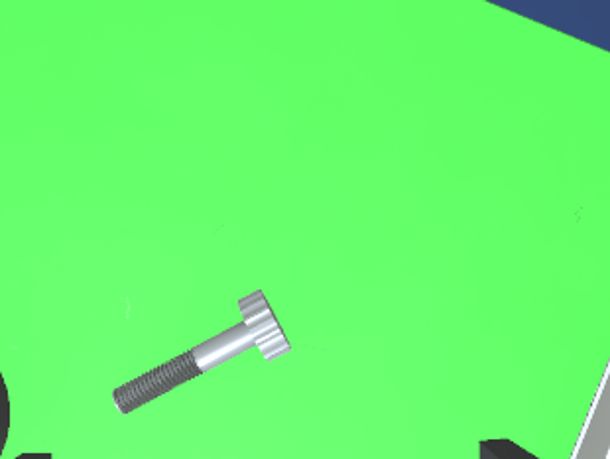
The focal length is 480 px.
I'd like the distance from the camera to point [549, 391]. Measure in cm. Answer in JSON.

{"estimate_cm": 21.6}

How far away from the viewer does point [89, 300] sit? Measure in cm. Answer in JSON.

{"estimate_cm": 20.6}

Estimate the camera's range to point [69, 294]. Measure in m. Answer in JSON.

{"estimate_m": 0.206}

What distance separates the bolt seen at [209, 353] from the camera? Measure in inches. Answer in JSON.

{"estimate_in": 7.4}

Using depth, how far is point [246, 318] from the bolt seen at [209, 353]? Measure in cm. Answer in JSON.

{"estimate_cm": 2.3}

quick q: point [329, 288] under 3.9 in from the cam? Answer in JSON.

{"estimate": false}

